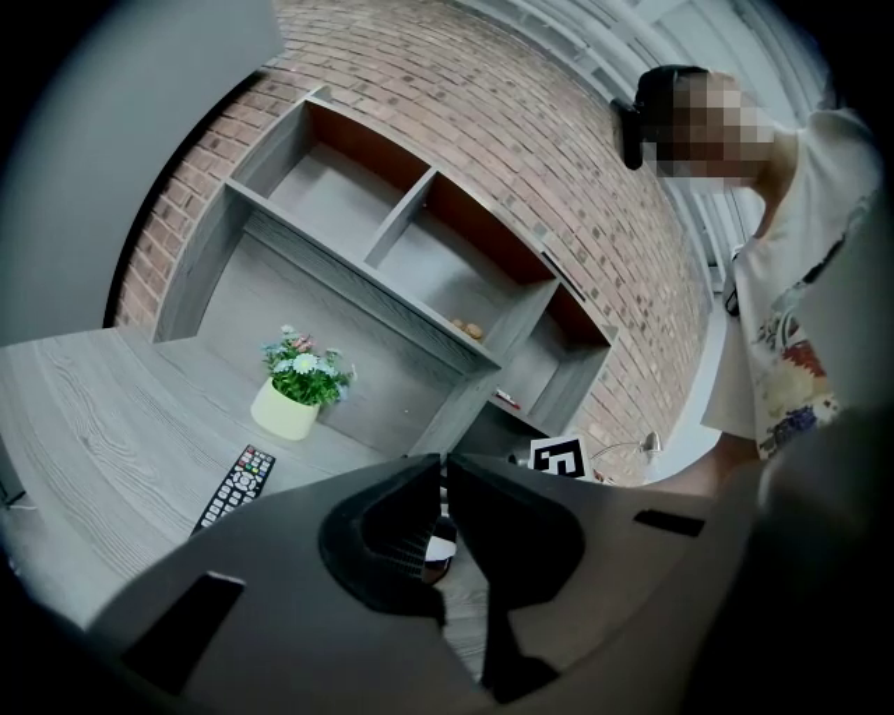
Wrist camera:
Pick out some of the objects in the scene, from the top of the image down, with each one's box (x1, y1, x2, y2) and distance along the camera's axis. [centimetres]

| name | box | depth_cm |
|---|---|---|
| gray wooden shelf | [155, 92, 609, 454] | 34.6 |
| potted flower plant | [251, 325, 356, 441] | 32.4 |

